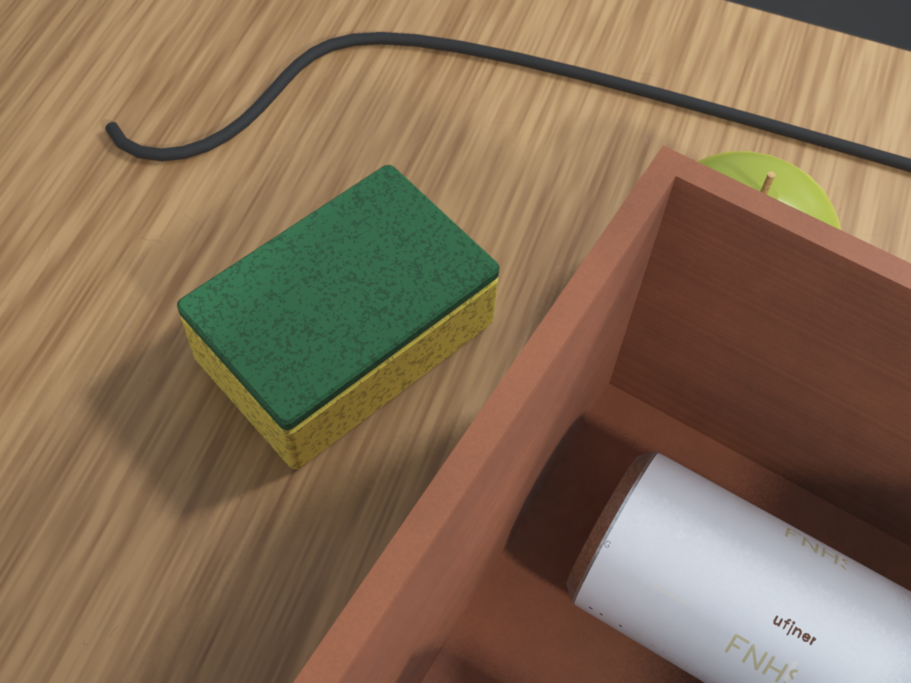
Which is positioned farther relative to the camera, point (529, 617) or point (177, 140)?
point (177, 140)

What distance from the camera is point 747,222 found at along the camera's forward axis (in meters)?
0.30

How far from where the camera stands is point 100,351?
0.40 meters

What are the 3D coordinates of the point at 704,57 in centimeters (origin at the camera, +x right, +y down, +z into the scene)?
(10.9, -12.4, 48.7)

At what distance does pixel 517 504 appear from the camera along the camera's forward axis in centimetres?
34.0

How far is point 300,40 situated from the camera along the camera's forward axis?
19.04 inches

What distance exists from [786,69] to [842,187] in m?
0.07

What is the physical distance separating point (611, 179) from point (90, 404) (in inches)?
8.58

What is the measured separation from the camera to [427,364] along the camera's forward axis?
1.298 ft

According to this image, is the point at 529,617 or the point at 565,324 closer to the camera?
the point at 565,324

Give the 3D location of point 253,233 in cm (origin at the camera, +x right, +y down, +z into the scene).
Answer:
(-7.8, -4.2, 43.1)

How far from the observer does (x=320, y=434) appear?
0.37 m

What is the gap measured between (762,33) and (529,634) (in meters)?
0.29

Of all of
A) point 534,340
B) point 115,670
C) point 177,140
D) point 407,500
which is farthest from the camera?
point 177,140

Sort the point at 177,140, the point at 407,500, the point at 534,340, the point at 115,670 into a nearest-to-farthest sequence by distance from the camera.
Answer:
the point at 534,340 < the point at 115,670 < the point at 407,500 < the point at 177,140

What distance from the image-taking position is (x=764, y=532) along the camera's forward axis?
1.046ft

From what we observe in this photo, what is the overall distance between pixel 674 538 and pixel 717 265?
0.257ft

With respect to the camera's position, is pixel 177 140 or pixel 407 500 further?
pixel 177 140

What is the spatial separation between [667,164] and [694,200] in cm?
1.2

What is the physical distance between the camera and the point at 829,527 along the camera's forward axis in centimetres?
37.4

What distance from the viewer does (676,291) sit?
337 mm

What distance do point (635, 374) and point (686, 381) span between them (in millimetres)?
21

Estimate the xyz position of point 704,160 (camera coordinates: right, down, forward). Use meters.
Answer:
(0.086, -0.063, 0.387)
